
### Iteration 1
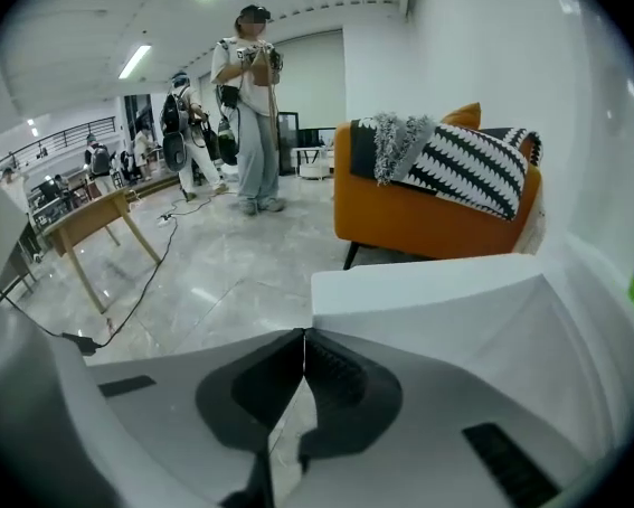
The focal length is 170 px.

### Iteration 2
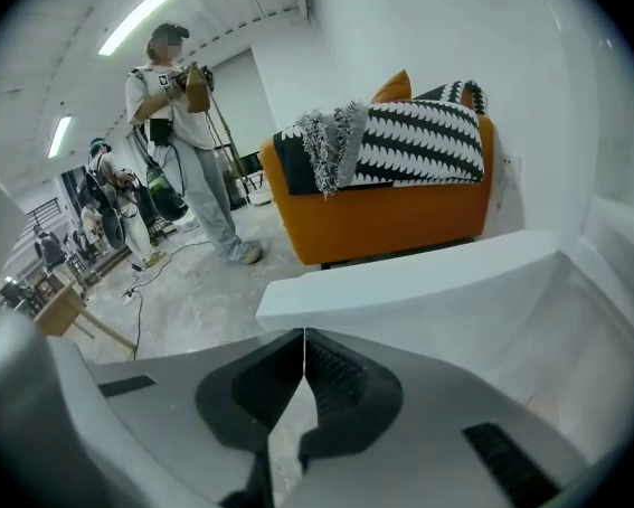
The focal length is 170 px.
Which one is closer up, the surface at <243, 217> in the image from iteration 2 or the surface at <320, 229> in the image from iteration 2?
the surface at <320, 229> in the image from iteration 2
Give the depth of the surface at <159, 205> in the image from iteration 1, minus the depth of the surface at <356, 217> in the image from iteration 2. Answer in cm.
123.2cm
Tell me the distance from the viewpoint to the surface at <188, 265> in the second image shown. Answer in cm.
118.7cm
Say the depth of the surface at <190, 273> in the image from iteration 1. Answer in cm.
68.6cm
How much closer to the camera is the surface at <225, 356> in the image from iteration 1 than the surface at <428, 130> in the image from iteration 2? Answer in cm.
22.4cm
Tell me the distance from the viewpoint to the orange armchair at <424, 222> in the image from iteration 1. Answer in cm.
47.0cm
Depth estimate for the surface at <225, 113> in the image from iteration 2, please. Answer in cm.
205.5cm
